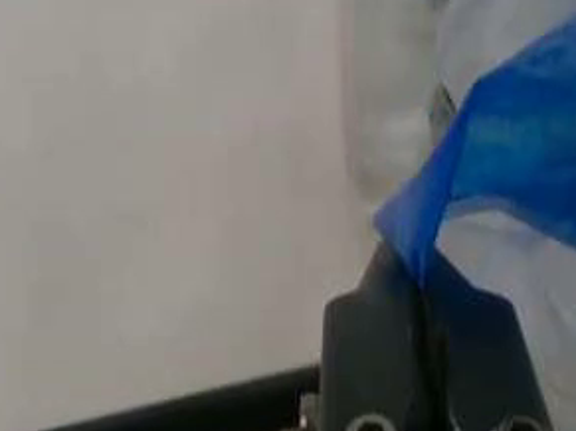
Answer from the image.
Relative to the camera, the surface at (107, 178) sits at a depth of 0.479 m.
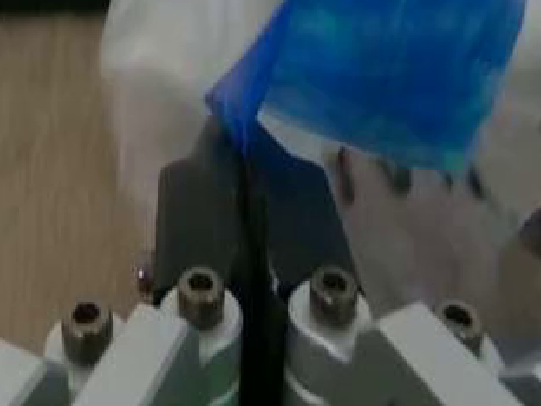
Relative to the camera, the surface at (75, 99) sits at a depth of 0.524 m.
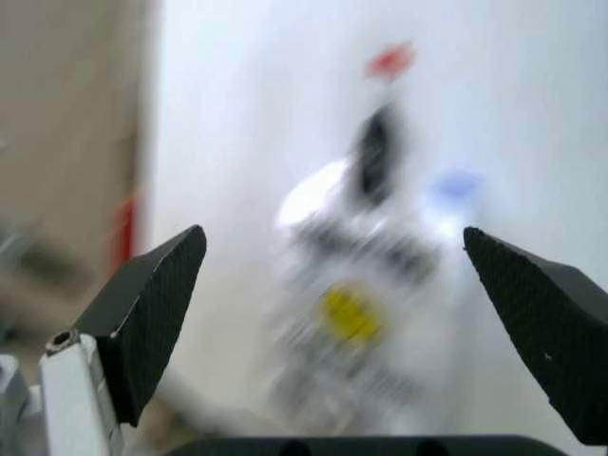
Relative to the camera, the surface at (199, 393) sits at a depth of 0.751 m.
